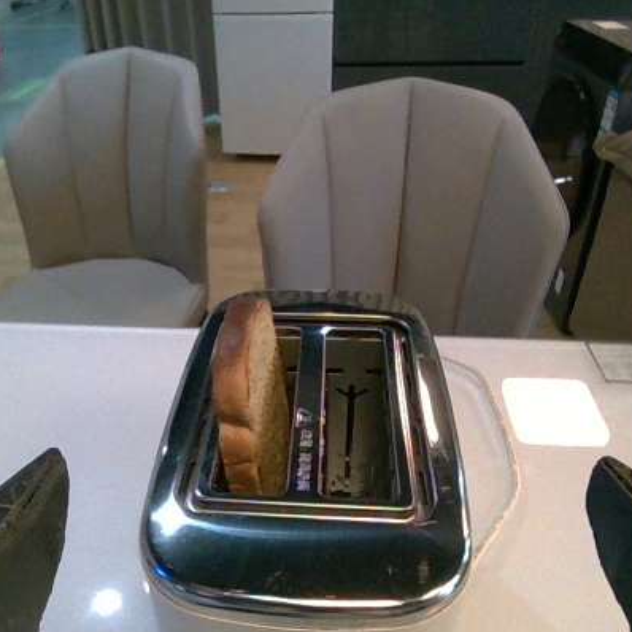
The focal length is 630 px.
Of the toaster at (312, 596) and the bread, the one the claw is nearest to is the toaster.
